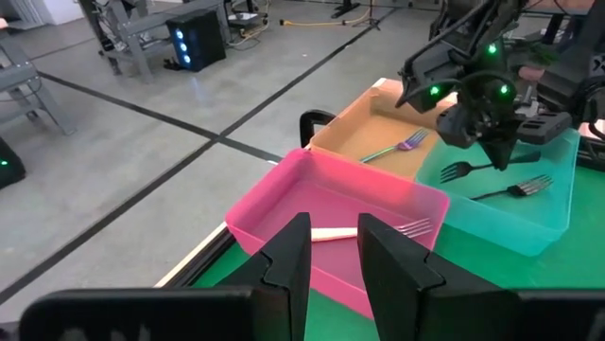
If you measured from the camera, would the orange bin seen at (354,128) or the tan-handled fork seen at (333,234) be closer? The tan-handled fork sits closer.
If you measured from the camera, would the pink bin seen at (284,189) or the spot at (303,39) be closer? The pink bin seen at (284,189) sits closer.
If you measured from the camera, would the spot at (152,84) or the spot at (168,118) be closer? The spot at (168,118) sits closer.
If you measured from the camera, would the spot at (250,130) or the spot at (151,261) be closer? The spot at (151,261) sits closer.
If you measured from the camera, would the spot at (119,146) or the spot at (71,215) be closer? The spot at (71,215) sits closer.
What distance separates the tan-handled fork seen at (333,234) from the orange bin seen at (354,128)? I'd say 0.29m.
